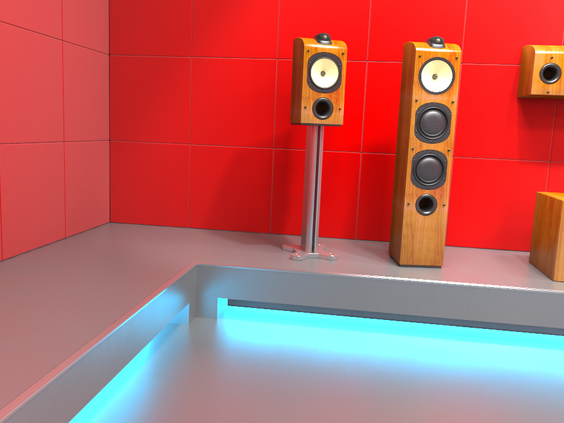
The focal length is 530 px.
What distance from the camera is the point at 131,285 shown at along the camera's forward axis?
6.64ft

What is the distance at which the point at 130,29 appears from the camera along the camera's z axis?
307 cm

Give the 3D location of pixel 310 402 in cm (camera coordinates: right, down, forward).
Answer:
(9, 61, 171)

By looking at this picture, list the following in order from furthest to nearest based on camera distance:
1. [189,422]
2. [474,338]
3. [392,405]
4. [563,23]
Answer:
[563,23] → [474,338] → [392,405] → [189,422]

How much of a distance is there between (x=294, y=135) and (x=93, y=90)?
3.78ft

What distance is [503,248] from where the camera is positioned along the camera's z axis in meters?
2.95

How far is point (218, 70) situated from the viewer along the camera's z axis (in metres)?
3.03

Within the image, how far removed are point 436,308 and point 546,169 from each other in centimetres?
116

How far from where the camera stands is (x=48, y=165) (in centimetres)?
258

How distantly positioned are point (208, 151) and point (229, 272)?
0.99 m

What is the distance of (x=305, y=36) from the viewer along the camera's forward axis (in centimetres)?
293

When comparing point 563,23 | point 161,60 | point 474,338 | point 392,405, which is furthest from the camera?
point 161,60

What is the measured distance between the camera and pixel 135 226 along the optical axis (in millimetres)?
3166

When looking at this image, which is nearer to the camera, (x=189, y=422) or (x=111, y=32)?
(x=189, y=422)

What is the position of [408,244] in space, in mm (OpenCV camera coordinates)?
(585, 151, 2460)

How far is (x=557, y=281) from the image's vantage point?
2.33m

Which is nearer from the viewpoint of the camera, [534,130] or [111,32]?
[534,130]

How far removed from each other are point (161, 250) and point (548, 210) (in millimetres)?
1833

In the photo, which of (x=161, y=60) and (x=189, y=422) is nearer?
(x=189, y=422)

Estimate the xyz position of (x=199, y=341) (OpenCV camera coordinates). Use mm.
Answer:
(-333, 525, 2148)

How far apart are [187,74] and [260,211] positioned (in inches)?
35.2

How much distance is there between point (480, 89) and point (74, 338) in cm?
235

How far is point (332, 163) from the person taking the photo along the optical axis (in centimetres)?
302
